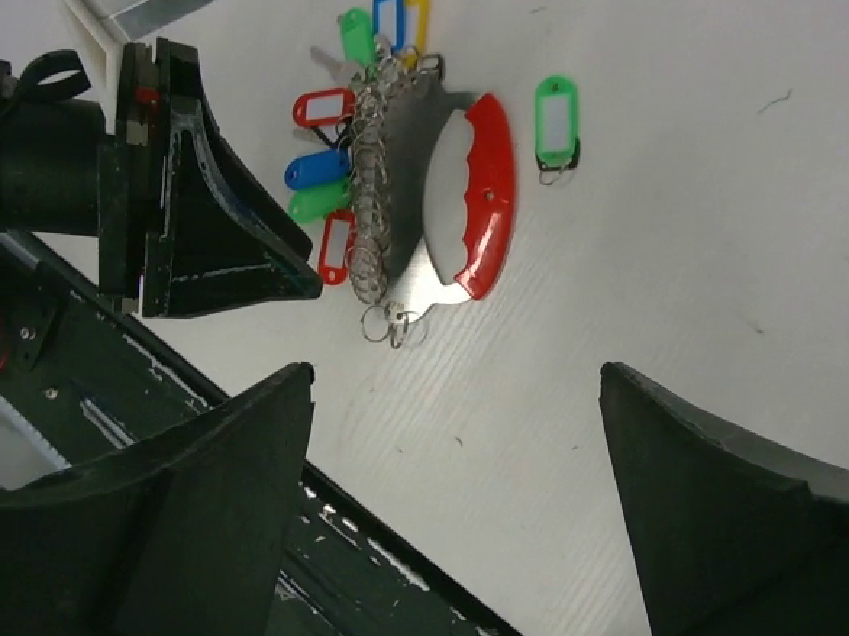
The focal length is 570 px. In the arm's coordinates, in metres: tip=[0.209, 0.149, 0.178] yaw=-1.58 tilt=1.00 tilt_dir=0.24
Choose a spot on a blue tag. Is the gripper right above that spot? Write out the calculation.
Blue tag: at (320, 168)
Spot straight below the gripper: (569, 358)
Gap right in the picture ≈ -0.151 m
Gap up in the picture ≈ 0.117 m
Picture right, in the arm's axes = (cos(yaw), sin(yaw)) = (cos(-1.58), sin(-1.58)) = (-0.009, -1.000)
Picture up, in the arm's axes = (-sin(yaw), cos(yaw)) = (1.000, -0.009)
Move = gap right × picture right + gap up × picture up = -0.151 × (-0.009, -1.000) + 0.117 × (1.000, -0.009) = (0.118, 0.150) m
Target = tip + move = (0.209, 0.149) + (0.118, 0.150) = (0.327, 0.299) m
Distance to move = √(0.118² + 0.150²) = 0.191 m
Lined up (within 0.02 m)? 0.191 ≥ 0.02, so no
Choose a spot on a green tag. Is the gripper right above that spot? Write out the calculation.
Green tag: at (358, 47)
Spot straight below the gripper: (569, 358)
Gap right in the picture ≈ -0.128 m
Gap up in the picture ≈ 0.193 m
Picture right, in the arm's axes = (cos(yaw), sin(yaw)) = (cos(-1.58), sin(-1.58)) = (-0.009, -1.000)
Picture up, in the arm's axes = (-sin(yaw), cos(yaw)) = (1.000, -0.009)
Move = gap right × picture right + gap up × picture up = -0.128 × (-0.009, -1.000) + 0.193 × (1.000, -0.009) = (0.194, 0.126) m
Target = tip + move = (0.209, 0.149) + (0.194, 0.126) = (0.403, 0.275) m
Distance to move = √(0.194² + 0.126²) = 0.231 m
Lined up (within 0.02 m)? 0.231 ≥ 0.02, so no
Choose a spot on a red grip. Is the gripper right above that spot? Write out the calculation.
Red grip: at (490, 190)
Spot straight below the gripper: (569, 358)
Gap right in the picture ≈ -0.043 m
Gap up in the picture ≈ 0.094 m
Picture right, in the arm's axes = (cos(yaw), sin(yaw)) = (cos(-1.58), sin(-1.58)) = (-0.009, -1.000)
Picture up, in the arm's axes = (-sin(yaw), cos(yaw)) = (1.000, -0.009)
Move = gap right × picture right + gap up × picture up = -0.043 × (-0.009, -1.000) + 0.094 × (1.000, -0.009) = (0.094, 0.042) m
Target = tip + move = (0.209, 0.149) + (0.094, 0.042) = (0.303, 0.191) m
Distance to move = √(0.094² + 0.042²) = 0.103 m
Lined up (within 0.02 m)? 0.103 ≥ 0.02, so no
